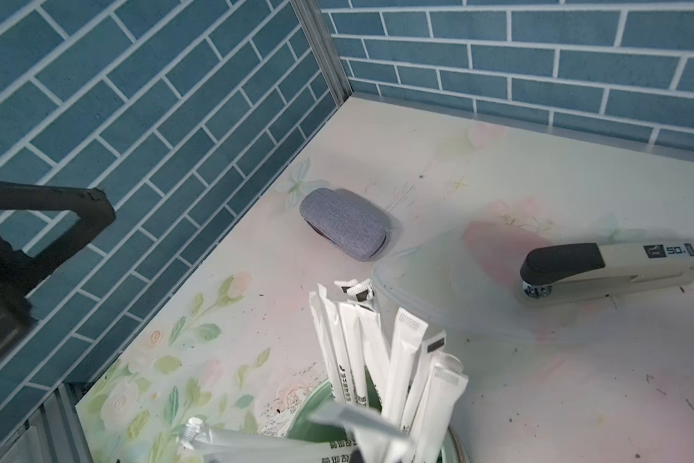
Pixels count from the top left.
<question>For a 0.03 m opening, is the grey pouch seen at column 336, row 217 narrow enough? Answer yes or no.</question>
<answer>No.</answer>
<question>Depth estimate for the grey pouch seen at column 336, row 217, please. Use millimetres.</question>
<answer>Estimated at 466 mm.</answer>
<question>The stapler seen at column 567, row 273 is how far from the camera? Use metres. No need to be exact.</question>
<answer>The depth is 0.31 m.</answer>
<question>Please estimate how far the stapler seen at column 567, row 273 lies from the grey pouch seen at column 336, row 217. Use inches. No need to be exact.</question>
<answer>Close to 11 in.</answer>
